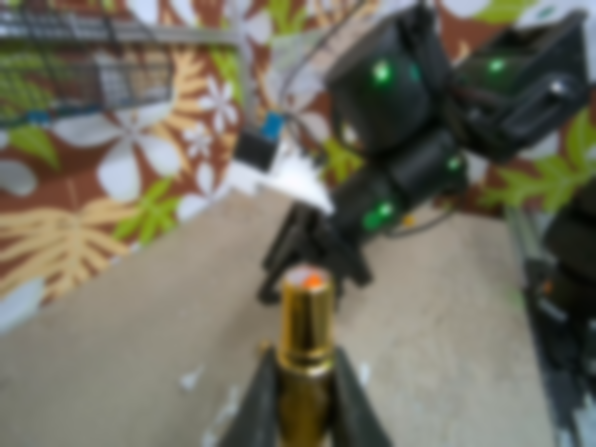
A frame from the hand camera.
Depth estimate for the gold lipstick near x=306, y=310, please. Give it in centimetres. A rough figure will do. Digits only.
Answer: 7
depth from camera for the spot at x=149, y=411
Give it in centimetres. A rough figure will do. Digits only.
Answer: 30
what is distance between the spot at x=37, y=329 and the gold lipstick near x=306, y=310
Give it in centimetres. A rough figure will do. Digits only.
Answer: 55
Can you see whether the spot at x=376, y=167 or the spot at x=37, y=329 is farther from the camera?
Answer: spot at x=37, y=329
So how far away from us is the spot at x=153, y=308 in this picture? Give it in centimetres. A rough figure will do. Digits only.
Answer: 42
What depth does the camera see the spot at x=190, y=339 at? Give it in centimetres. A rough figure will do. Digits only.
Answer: 37
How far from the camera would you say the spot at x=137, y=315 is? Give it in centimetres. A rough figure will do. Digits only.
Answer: 42
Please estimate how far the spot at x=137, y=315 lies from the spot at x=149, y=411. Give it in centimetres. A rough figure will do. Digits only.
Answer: 16
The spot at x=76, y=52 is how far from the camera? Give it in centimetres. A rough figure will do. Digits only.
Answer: 44
